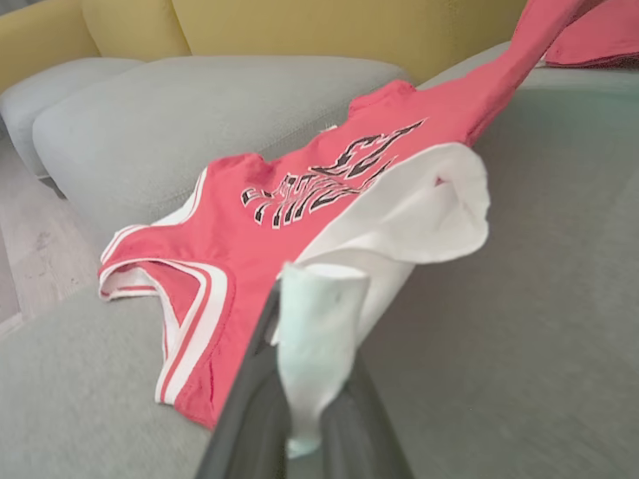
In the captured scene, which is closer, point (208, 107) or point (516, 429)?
point (516, 429)

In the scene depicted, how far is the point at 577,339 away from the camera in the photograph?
0.194 metres

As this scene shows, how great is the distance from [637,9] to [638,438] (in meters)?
0.444

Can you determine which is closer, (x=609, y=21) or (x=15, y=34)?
(x=609, y=21)

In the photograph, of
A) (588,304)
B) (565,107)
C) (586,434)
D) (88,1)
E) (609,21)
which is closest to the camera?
(586,434)

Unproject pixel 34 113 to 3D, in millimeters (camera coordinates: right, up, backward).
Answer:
(-948, 420, -1359)

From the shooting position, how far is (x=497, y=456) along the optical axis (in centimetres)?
16.2

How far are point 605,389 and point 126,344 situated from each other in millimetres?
254

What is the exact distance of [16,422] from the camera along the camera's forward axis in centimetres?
22.8

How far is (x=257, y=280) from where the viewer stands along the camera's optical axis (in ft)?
0.812

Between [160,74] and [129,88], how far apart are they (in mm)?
98

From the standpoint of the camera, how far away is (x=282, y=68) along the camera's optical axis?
836 mm

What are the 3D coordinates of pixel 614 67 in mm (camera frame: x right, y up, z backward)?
(289, 169, -424)

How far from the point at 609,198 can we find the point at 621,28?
0.269m

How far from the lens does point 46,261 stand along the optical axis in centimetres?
121.1

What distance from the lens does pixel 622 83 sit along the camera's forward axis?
390 mm

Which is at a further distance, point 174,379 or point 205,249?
point 205,249

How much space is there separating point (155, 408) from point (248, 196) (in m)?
0.192

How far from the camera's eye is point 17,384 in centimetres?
25.8

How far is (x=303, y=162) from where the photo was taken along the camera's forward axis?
1.287 feet

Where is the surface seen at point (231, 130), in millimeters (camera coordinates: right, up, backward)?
(-132, 163, -632)

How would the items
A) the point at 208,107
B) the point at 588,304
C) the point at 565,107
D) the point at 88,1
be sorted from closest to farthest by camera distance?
the point at 588,304 → the point at 565,107 → the point at 208,107 → the point at 88,1

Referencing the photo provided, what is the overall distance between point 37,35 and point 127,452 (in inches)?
105.03
